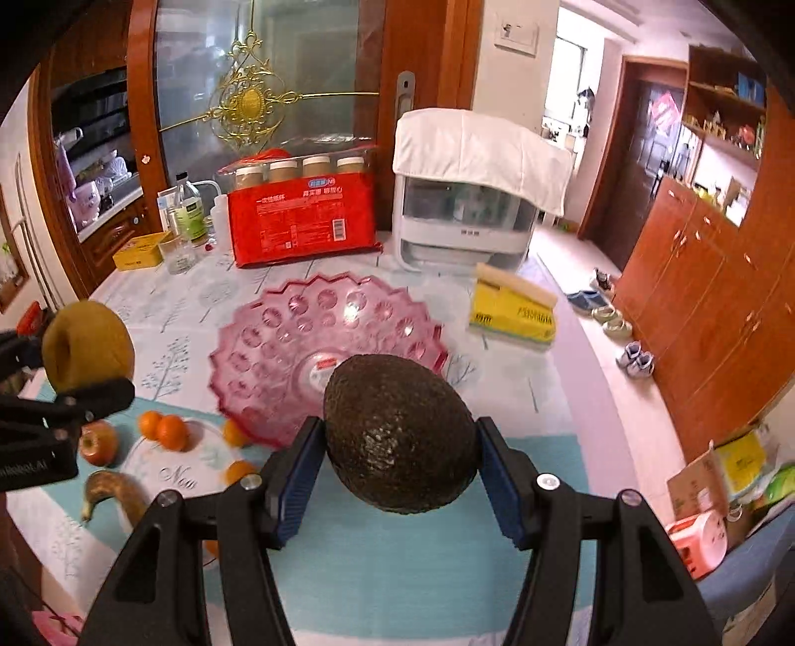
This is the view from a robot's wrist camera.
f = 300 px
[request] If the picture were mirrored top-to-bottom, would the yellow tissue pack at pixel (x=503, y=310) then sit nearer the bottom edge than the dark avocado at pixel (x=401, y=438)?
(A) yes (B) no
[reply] (A) yes
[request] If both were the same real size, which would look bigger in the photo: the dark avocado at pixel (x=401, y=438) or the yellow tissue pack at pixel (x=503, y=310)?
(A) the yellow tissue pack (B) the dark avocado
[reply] (B) the dark avocado
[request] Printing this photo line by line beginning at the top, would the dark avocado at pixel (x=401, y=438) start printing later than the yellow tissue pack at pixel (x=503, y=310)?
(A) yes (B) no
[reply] (A) yes
